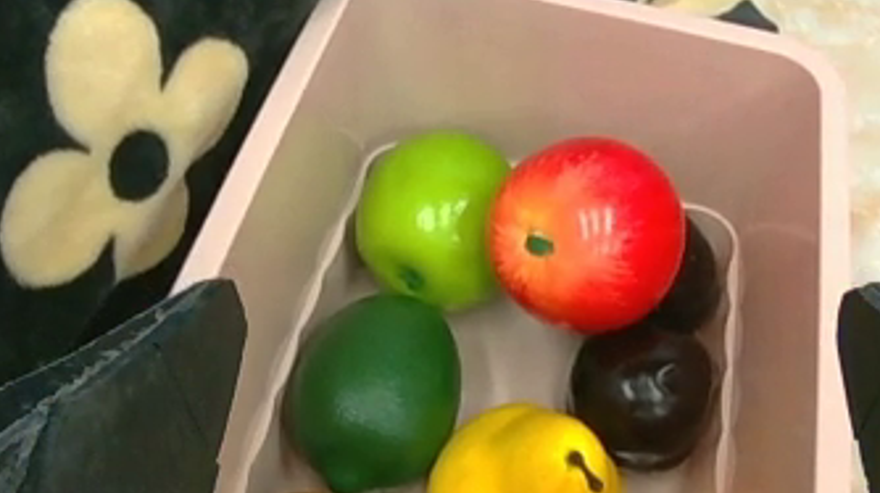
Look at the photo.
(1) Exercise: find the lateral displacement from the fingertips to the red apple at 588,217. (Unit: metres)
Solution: right 0.018
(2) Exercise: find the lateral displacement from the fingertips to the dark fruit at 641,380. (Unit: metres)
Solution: right 0.041
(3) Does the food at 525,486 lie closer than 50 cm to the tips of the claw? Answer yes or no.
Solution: Yes.
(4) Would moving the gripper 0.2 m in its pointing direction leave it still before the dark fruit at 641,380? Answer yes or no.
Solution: No.
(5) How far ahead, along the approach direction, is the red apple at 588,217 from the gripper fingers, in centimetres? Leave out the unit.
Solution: 15.9
